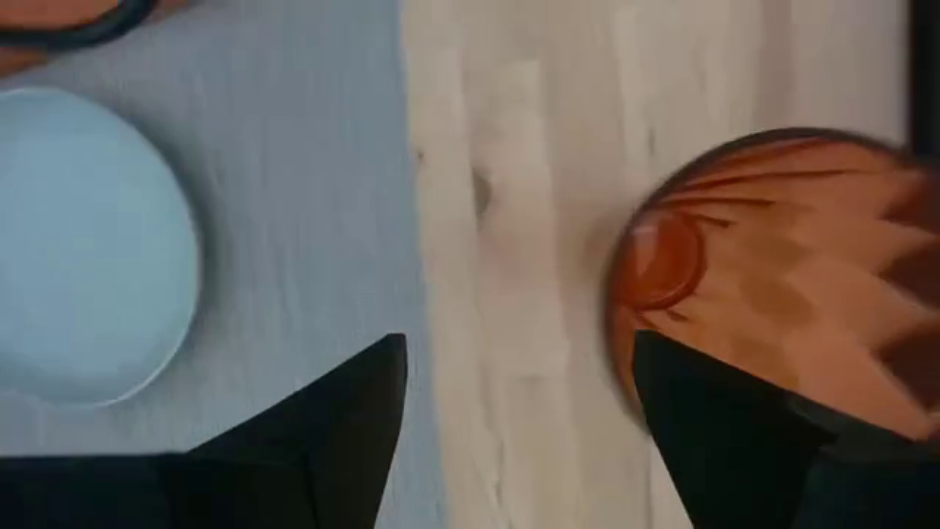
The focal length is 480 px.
How far ahead of the fingertips, in the direction they point, is the plate at x=99, y=241? Don't use digits.
=> Twenty centimetres
Gripper needs to go left or right to reach the plate at x=99, y=241?
=> Left
